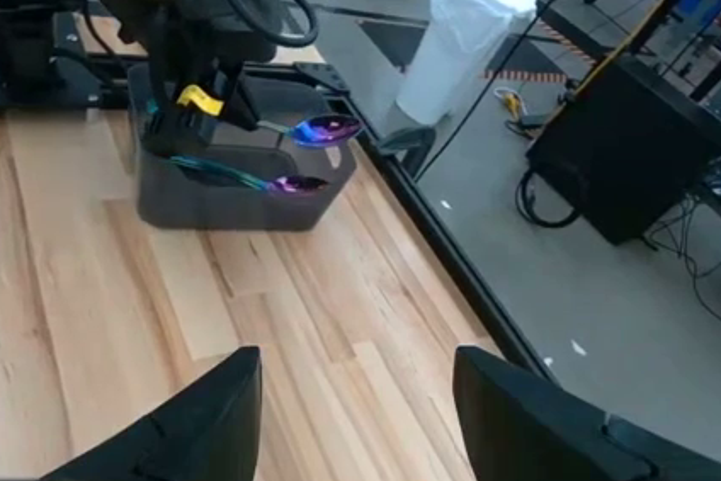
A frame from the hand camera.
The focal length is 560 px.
Approach-axis distance from fingertips to the dark grey tray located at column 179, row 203, please.
Answer:
~14.3 in
Relative to my gripper, is the dark grey tray on the left or the right?
Answer:
Left
